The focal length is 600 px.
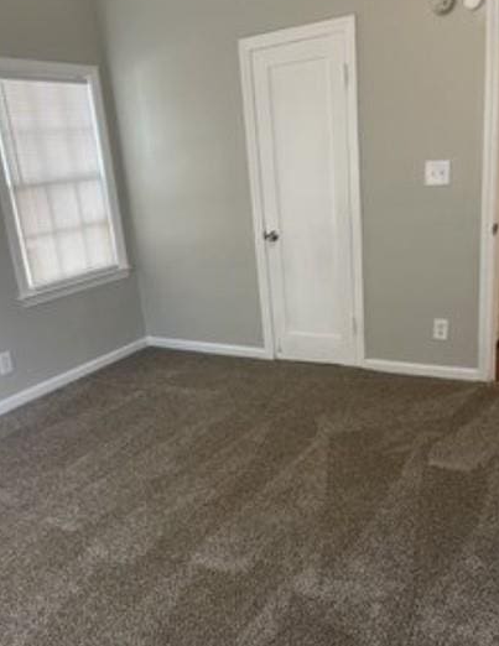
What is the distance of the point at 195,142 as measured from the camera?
4237 mm

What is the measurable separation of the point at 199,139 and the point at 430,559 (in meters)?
3.13

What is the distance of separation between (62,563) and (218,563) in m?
0.63

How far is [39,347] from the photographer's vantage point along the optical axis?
4066mm

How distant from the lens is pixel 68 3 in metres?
4.11

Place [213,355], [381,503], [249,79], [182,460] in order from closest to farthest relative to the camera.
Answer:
1. [381,503]
2. [182,460]
3. [249,79]
4. [213,355]

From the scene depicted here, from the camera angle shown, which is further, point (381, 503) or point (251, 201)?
point (251, 201)

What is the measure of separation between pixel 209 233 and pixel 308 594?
9.45ft

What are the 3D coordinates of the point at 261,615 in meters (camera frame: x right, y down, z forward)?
(0.04, 0.97, 1.95)

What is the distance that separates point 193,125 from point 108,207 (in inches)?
35.7

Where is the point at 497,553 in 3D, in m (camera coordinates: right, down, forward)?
(0.89, 0.83, 2.15)

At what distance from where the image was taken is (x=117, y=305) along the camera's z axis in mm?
4675

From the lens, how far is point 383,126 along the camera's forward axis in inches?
139

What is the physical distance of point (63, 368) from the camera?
426cm

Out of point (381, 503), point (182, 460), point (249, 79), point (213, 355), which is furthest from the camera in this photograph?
point (213, 355)

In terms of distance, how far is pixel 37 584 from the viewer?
2.21m

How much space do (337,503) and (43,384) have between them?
2418 millimetres

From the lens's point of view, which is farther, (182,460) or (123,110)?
(123,110)

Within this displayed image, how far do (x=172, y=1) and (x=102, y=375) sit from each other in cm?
262

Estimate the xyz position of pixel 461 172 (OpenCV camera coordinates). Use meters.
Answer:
(1.19, -0.84, 3.39)

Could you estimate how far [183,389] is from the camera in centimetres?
398

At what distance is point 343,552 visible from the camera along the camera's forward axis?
2.23 m

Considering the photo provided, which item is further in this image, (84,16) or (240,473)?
(84,16)
